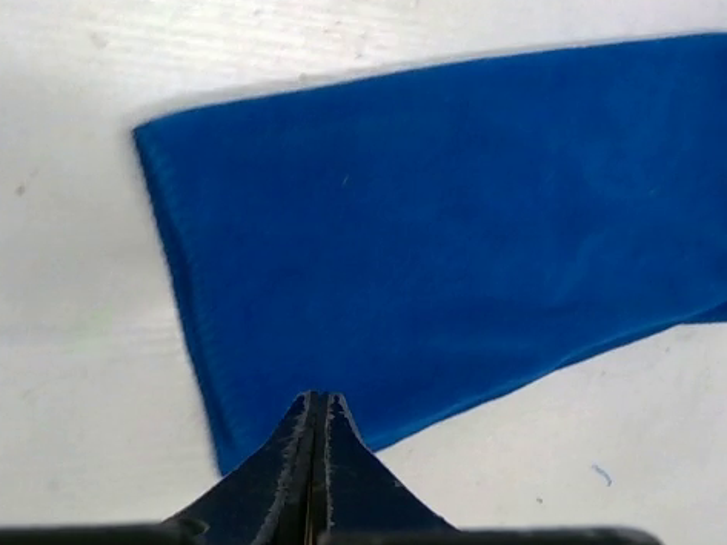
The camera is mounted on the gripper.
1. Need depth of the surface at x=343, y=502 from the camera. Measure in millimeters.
81 millimetres
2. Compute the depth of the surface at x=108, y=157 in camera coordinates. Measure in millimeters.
182 millimetres
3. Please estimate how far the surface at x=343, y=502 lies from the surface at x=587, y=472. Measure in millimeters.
284 millimetres
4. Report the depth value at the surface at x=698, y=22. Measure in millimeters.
267 millimetres
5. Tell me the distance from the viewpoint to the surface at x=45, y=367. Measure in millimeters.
190 millimetres
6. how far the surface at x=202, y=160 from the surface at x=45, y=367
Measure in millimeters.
84 millimetres
